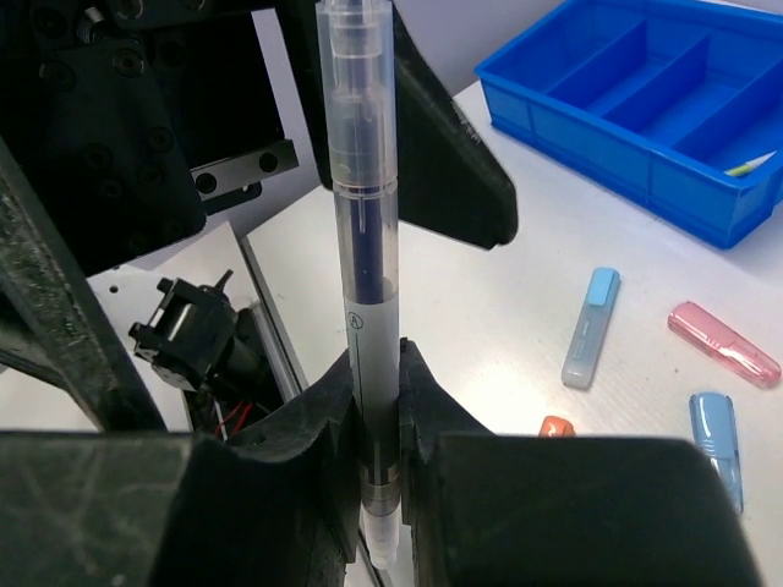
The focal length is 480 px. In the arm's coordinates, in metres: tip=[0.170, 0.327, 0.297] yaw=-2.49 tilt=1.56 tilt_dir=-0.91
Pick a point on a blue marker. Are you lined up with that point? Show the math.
Blue marker: at (582, 355)
Going straight down, the gripper lands at: (534, 541)
Offset right in the picture: about 0.064 m
Offset up in the picture: about 0.136 m
Picture right, in the arm's axes = (cos(yaw), sin(yaw)) = (cos(-2.49), sin(-2.49)) = (-0.795, -0.606)
Picture up, in the arm's axes = (-sin(yaw), cos(yaw)) = (0.606, -0.795)
Move = offset right * picture right + offset up * picture up = 0.064 * (-0.795, -0.606) + 0.136 * (0.606, -0.795) = (0.032, -0.147) m
Target = tip + move = (0.170, 0.327) + (0.032, -0.147) = (0.202, 0.180) m
Distance to move = sqrt(0.032^2 + (-0.147)^2) = 0.150 m
Lined up (within 0.02 m)? 0.150 >= 0.02, so no
